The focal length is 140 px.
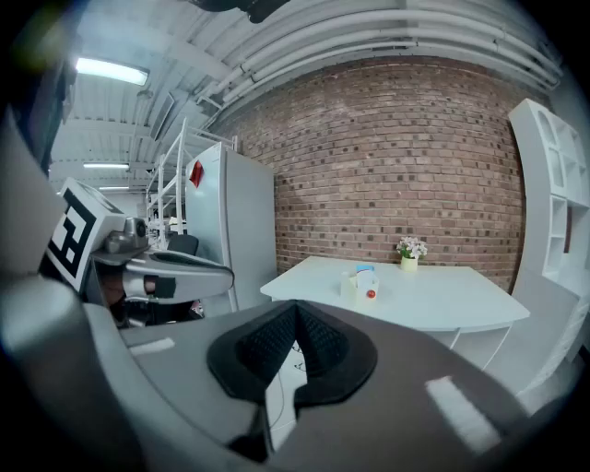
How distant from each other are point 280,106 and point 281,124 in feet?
0.768

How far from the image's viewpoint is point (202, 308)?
104.3 centimetres

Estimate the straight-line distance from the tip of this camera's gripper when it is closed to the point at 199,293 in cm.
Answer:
8.4

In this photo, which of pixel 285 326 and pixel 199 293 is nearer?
pixel 285 326

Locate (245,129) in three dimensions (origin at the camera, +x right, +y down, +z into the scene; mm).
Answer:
(-587, -1180, 1318)

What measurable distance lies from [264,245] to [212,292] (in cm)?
97.1

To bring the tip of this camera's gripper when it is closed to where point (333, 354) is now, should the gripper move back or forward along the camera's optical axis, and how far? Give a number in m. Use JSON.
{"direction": "back", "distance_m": 0.047}

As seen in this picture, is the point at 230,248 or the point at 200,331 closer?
the point at 200,331

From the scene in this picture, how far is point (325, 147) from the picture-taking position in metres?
0.955

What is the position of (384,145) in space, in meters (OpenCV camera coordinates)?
(0.593, -0.596, 0.760)

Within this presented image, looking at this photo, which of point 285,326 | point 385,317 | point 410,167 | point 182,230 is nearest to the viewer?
point 285,326

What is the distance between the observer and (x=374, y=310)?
42.0 centimetres

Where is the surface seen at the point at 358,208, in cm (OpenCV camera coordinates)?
(42.3, -16.9, 91.5)

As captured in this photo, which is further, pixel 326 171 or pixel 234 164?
pixel 326 171

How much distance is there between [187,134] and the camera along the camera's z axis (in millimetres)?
904

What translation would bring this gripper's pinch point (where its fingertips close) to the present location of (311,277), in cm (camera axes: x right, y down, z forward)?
(8.0, 18.5, 60.9)

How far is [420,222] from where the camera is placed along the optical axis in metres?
0.726

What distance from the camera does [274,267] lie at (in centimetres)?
120.6

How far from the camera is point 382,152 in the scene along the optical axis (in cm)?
77.9

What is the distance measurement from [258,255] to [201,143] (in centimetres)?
128.0

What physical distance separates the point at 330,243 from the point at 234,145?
1434 mm

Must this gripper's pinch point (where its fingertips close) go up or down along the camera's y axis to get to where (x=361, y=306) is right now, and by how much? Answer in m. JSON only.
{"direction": "down", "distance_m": 0.217}

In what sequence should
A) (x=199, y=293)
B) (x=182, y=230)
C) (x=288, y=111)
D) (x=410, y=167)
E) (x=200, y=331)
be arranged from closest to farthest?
(x=200, y=331), (x=199, y=293), (x=410, y=167), (x=182, y=230), (x=288, y=111)

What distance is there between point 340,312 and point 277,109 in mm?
1647

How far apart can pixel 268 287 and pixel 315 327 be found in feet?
1.986

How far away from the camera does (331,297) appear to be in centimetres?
52.9

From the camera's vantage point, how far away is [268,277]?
3.732 ft
